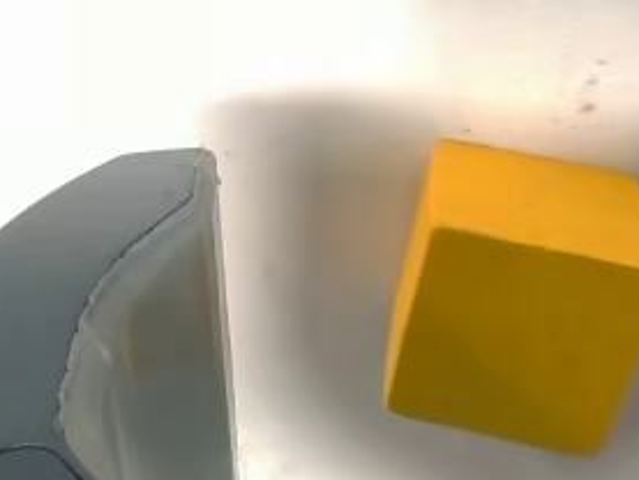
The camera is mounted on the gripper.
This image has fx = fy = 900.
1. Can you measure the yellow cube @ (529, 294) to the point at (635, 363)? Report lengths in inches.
They're about 0.9 inches apart.
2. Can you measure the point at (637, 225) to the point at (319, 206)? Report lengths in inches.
They're about 2.5 inches apart.
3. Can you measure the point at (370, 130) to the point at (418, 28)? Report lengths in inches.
They're about 0.9 inches apart.
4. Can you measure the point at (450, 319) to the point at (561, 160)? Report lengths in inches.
They're about 1.8 inches apart.
